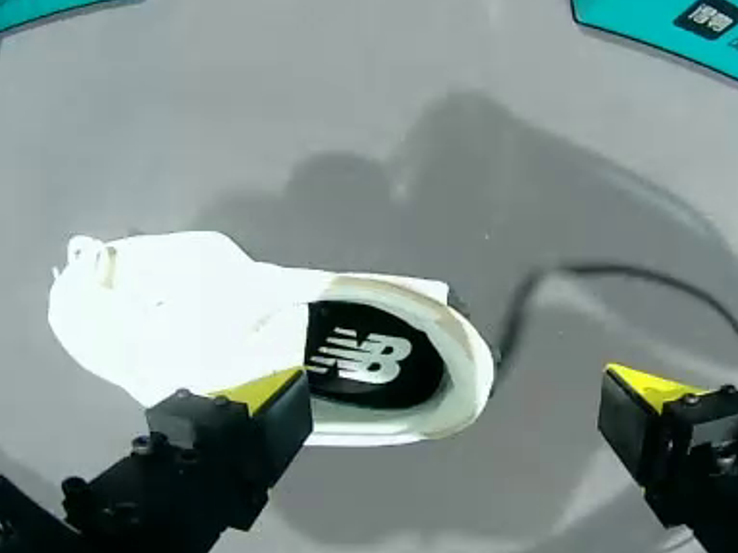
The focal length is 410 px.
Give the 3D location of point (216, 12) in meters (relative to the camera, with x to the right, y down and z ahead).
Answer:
(-0.140, -0.210, 0.273)

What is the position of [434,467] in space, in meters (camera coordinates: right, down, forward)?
(0.041, 0.138, 0.269)

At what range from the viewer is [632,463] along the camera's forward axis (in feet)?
0.26

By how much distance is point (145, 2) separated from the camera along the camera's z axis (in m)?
0.28

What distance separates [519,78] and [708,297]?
253 millimetres

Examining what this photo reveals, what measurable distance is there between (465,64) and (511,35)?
0.05 metres

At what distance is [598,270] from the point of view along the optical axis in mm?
267

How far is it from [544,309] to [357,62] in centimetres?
22.5

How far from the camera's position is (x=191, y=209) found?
27.3cm

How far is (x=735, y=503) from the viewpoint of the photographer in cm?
4.0

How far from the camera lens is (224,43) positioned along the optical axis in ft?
0.90

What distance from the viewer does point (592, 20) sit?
0.840ft

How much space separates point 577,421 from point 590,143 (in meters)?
0.22

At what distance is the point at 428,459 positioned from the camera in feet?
0.88

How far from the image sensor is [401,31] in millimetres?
271

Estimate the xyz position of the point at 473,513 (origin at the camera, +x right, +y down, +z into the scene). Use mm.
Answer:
(68, 184, 267)

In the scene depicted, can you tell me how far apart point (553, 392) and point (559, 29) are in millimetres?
295

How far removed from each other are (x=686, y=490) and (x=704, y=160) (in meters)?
0.35
